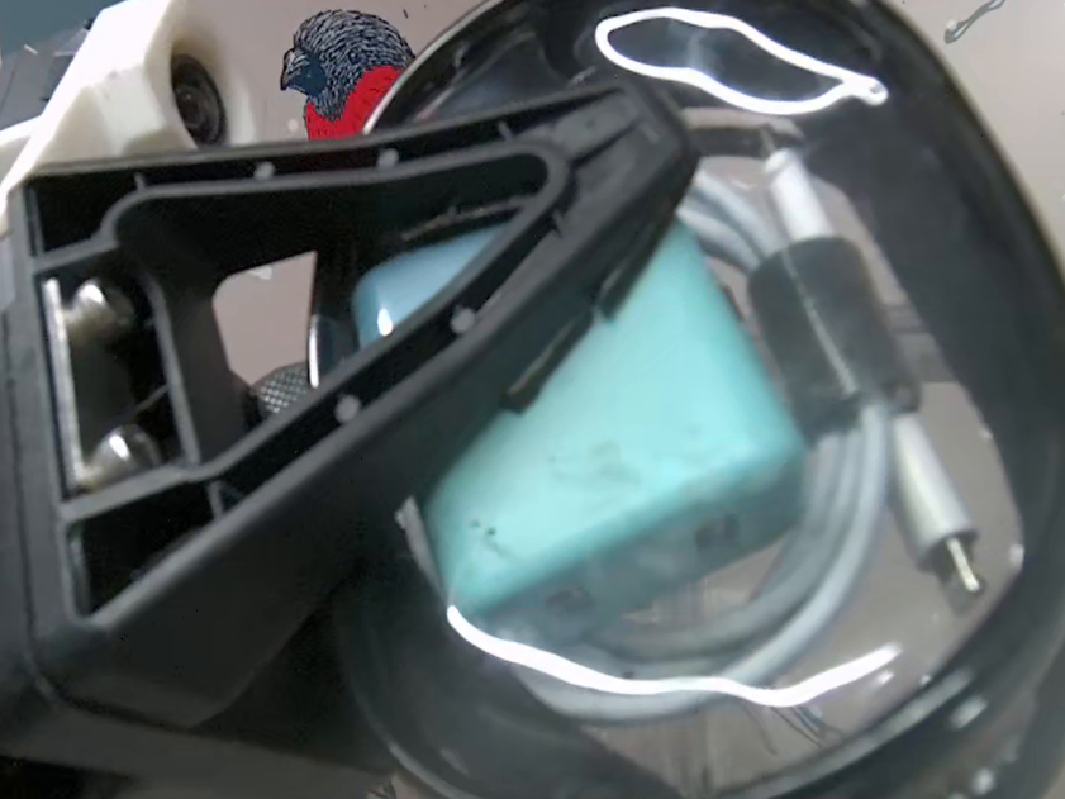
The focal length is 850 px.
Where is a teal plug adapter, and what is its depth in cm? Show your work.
Position in the image: (622, 488)
Opposite edges: (495, 631), (756, 350)
Apparent span = sqrt((756 - 495)^2 + (631 - 350)^2) = 384 px
True span: about 3.9 cm
Distance from the camera = focal length * true span / apparent span = 850 * 3.9 / 384 = 8.6 cm
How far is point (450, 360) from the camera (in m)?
0.087
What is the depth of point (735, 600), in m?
0.087
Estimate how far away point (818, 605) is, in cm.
8.3
